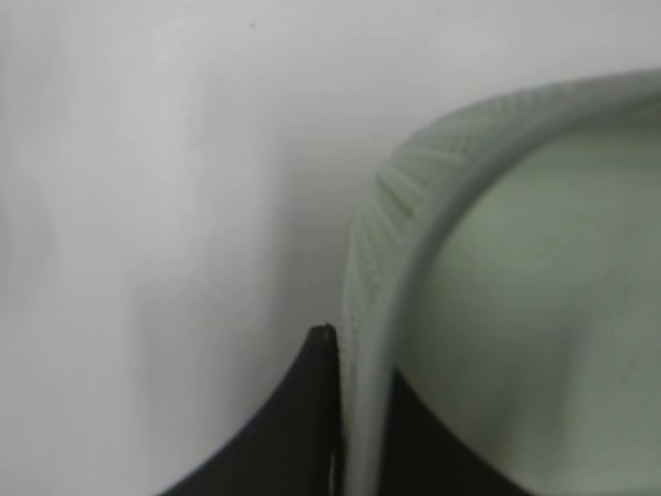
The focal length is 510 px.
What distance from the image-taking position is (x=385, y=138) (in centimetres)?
18.0

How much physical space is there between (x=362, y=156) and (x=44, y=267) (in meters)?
0.11

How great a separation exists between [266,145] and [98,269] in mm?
71

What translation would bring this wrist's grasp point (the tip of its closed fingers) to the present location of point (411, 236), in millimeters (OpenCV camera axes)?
(24, -30, 44)

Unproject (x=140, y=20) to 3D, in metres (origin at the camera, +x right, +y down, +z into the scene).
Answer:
(-0.060, -0.066, 0.162)

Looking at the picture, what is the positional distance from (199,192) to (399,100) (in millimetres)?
76

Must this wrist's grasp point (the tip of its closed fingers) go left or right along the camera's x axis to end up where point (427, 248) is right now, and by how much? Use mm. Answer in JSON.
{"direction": "right", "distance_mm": 29}

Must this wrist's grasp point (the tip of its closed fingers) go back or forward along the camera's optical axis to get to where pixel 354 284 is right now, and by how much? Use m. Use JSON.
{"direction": "forward", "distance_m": 0.055}

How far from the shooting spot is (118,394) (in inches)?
7.19

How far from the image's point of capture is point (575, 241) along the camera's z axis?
16.1 centimetres

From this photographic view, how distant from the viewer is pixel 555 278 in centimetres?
16.3

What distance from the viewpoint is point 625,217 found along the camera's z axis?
0.16 m

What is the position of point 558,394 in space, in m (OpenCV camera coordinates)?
(0.075, 0.054, 0.169)

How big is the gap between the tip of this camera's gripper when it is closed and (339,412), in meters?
0.01

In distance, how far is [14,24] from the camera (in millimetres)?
157

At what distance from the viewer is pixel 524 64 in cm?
18.1

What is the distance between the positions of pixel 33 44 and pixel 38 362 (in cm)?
10.5

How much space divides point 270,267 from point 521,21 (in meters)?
0.12

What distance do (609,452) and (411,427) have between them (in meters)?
0.14

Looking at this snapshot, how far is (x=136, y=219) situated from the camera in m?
0.17

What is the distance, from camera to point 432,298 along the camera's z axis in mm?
162

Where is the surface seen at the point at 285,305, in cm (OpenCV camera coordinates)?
(-1.6, 2.7, 18.5)
